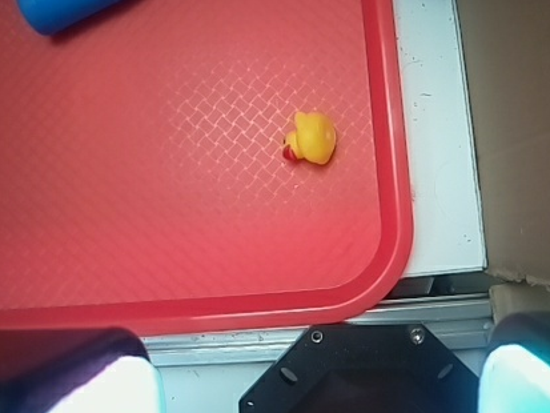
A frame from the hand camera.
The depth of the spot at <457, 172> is 28.3cm.
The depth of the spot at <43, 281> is 29.9cm.
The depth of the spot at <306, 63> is 29.2cm.
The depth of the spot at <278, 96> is 29.2cm.
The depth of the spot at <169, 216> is 29.4cm.
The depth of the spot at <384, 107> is 27.7cm.
